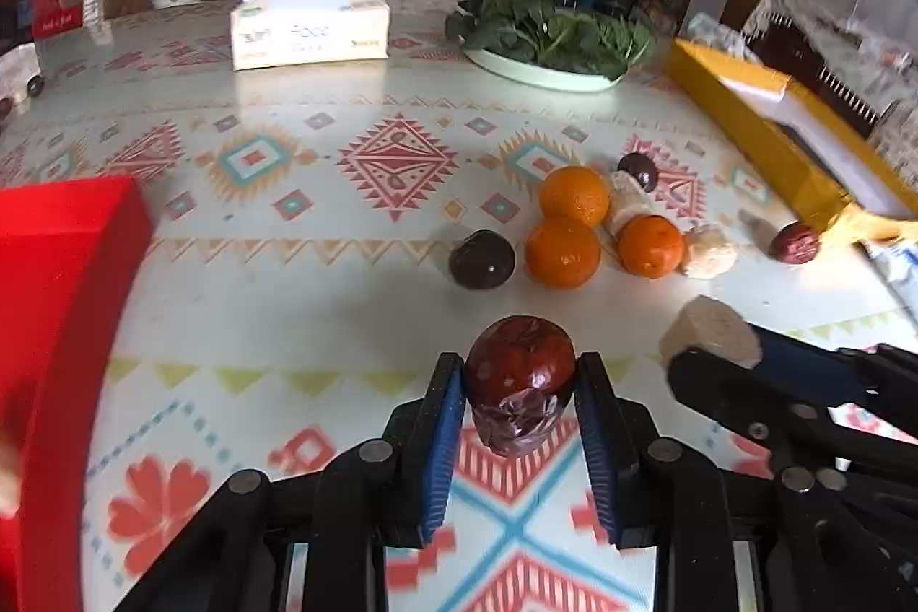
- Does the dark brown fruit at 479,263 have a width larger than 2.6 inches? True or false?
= false
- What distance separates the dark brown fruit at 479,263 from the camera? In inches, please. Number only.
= 7.2
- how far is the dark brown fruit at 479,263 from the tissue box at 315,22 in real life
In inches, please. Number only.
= 10.7
